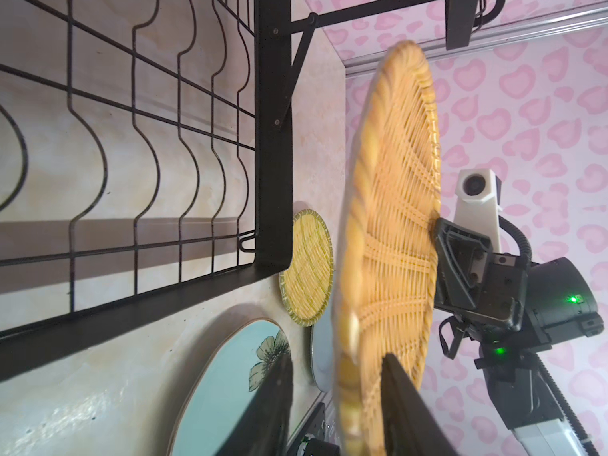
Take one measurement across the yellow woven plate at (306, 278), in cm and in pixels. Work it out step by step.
True span ≈ 17.7 cm
Edges: (296, 322), (321, 217)
Span in the image = √((321 − 296)² + (322 − 217)²) = 108 px
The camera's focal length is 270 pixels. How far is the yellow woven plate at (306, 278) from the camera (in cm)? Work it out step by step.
Distance = focal length × true span / span in the image = 270 × 17.7 / 108 = 44.2 cm
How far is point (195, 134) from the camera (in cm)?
25.6
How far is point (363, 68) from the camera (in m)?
0.725
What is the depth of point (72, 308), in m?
0.173
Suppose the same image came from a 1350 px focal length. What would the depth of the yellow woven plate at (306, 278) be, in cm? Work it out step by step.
Distance = focal length × true span / span in the image = 1350 × 17.7 / 108 = 221.2 cm
